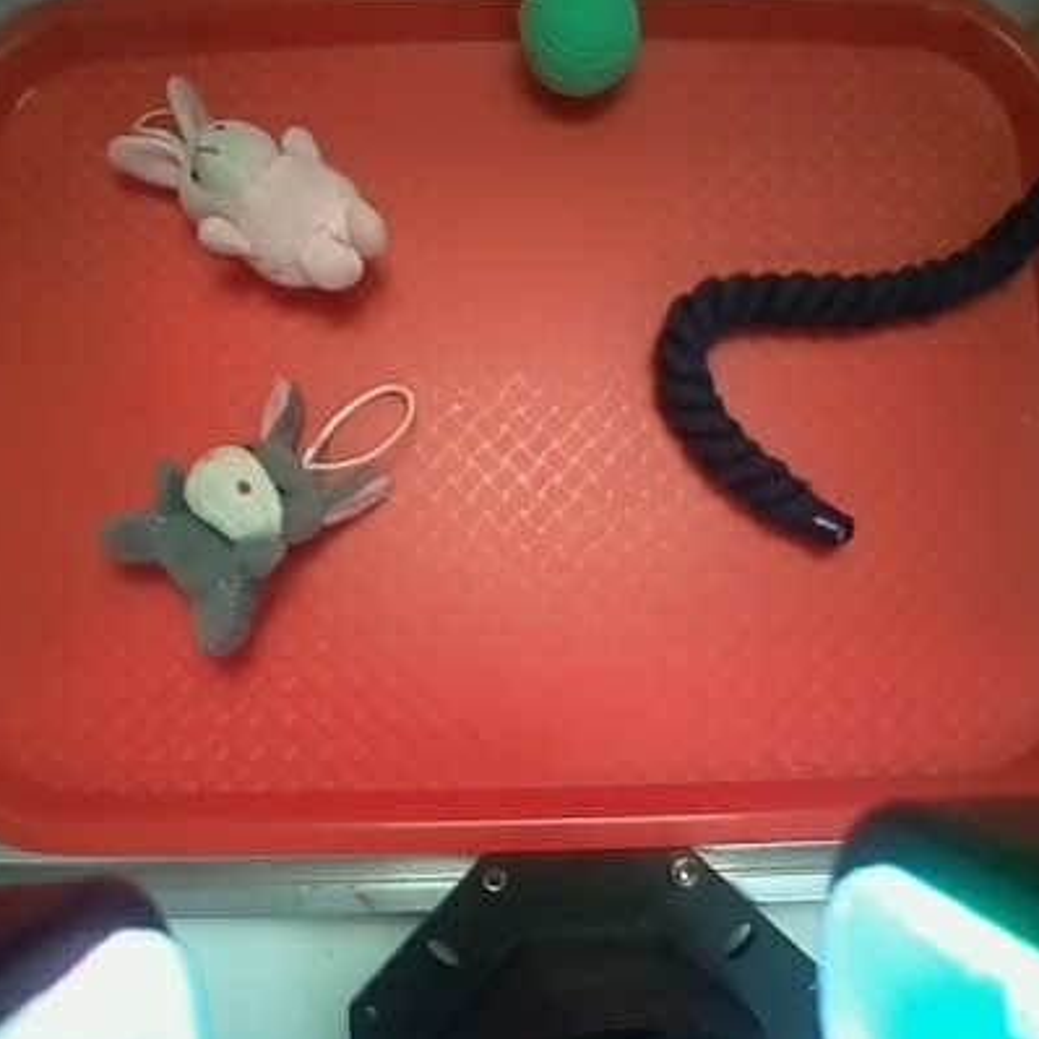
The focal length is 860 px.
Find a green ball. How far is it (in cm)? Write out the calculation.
Pixel: (581, 32)
Opposite edges: (522, 44), (639, 44)
Span in the image = 639 - 522 = 117 px
Real span ≈ 3.9 cm
Distance from the camera = focal length · real span / span in the image = 860 · 3.9 / 117 = 28.7 cm
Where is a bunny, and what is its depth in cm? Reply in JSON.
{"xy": [264, 201], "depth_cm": 26.2}
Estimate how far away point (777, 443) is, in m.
0.294
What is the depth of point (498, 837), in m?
0.277
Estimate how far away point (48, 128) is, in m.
0.296
